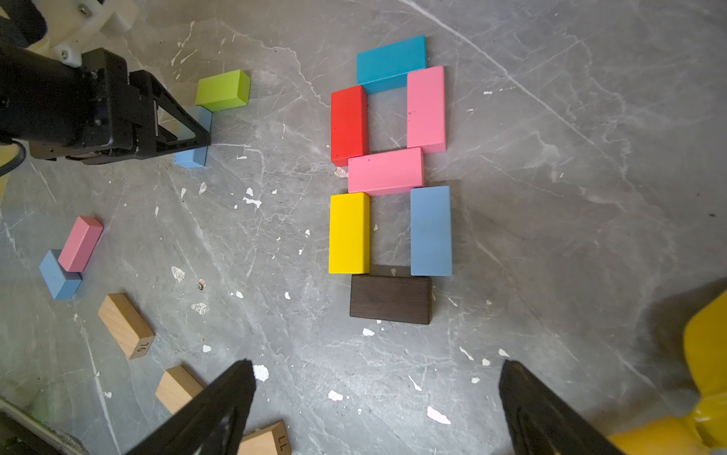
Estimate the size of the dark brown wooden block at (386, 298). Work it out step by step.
True span ≈ 5.9 cm
Endpoints: (350, 297), (431, 300)
Span in pixels = √((431 − 350)² + (300 − 297)²) = 81 px
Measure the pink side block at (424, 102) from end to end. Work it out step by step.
True span ≈ 6.3 cm
Endpoints: (424, 69), (426, 153)
Span in pixels = √((426 − 424)² + (153 − 69)²) = 84 px
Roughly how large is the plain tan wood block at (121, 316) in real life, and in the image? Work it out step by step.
True span ≈ 7.6 cm
Endpoints: (107, 295), (146, 353)
Span in pixels = √((146 − 107)² + (353 − 295)²) = 70 px
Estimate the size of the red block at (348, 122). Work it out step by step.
True span ≈ 5.7 cm
Endpoints: (348, 89), (350, 157)
Span in pixels = √((350 − 348)² + (157 − 89)²) = 68 px
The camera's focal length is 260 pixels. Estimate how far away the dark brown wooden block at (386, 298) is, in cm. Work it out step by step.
Depth = focal length × true span ÷ span in pixels = 260 × 5.9 ÷ 81 = 18.9 cm
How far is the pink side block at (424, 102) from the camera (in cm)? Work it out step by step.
Depth = focal length × true span ÷ span in pixels = 260 × 6.3 ÷ 84 = 19.5 cm
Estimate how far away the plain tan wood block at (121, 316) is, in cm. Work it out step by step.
Depth = focal length × true span ÷ span in pixels = 260 × 7.6 ÷ 70 = 28.2 cm
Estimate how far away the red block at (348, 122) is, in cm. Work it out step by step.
Depth = focal length × true span ÷ span in pixels = 260 × 5.7 ÷ 68 = 21.8 cm
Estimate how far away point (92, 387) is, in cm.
28.4
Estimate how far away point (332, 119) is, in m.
0.222
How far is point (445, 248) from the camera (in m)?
0.178
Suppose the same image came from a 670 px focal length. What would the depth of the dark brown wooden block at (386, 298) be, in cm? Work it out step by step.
Depth = focal length × true span ÷ span in pixels = 670 × 5.9 ÷ 81 = 48.8 cm
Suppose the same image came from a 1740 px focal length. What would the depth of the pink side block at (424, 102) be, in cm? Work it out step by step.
Depth = focal length × true span ÷ span in pixels = 1740 × 6.3 ÷ 84 = 130.5 cm
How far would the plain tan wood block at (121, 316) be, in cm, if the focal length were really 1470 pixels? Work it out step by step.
Depth = focal length × true span ÷ span in pixels = 1470 × 7.6 ÷ 70 = 159.6 cm
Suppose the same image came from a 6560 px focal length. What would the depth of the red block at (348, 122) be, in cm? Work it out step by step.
Depth = focal length × true span ÷ span in pixels = 6560 × 5.7 ÷ 68 = 549.9 cm
